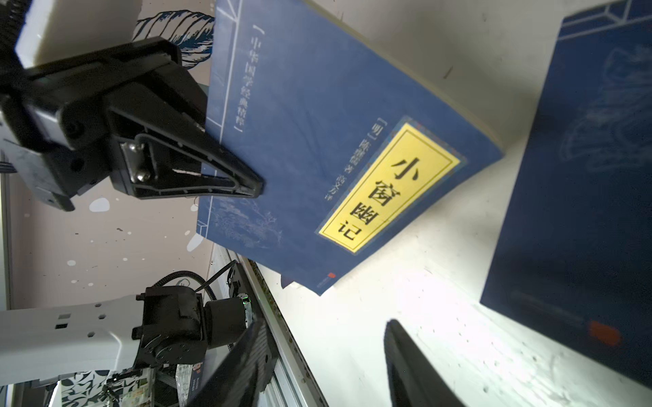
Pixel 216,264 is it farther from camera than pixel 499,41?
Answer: Yes
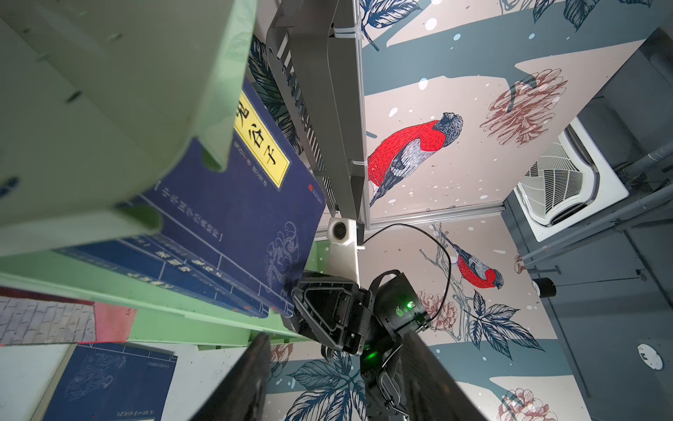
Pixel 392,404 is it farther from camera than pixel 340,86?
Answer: No
